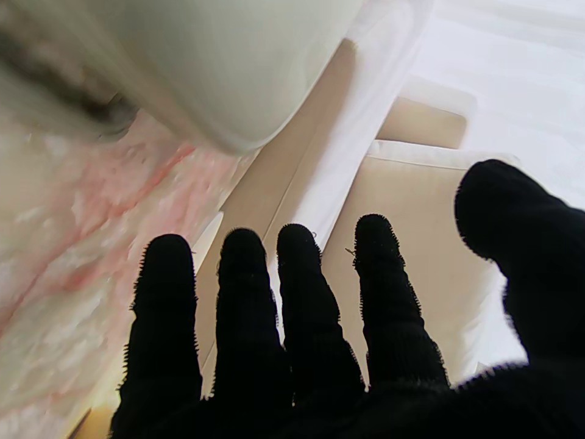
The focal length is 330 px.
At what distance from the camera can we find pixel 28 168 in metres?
0.21

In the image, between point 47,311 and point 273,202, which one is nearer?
point 47,311

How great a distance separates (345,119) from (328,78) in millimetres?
94

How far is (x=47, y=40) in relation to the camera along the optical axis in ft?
0.60

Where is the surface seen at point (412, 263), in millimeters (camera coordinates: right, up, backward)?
(143, -52, -388)

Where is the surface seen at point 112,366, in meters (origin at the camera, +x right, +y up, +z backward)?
(-0.231, -0.189, -0.444)

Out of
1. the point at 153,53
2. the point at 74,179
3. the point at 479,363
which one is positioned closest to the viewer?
the point at 153,53

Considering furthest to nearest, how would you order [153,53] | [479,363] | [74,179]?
1. [479,363]
2. [74,179]
3. [153,53]

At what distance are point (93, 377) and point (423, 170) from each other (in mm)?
495

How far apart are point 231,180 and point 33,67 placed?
308 millimetres

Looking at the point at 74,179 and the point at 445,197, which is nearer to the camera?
the point at 74,179

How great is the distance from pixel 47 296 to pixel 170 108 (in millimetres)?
207

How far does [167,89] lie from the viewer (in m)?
0.17

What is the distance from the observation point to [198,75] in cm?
17.2

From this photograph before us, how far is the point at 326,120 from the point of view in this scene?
538 mm

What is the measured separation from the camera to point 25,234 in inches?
9.27

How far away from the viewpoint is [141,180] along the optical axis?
316mm

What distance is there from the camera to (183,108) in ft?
0.61

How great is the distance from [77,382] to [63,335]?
0.10 metres

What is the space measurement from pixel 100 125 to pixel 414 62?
54.1cm

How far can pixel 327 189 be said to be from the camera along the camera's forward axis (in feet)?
1.59

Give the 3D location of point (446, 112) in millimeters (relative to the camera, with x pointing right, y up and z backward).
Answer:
(262, 181, -546)

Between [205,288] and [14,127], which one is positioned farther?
[205,288]
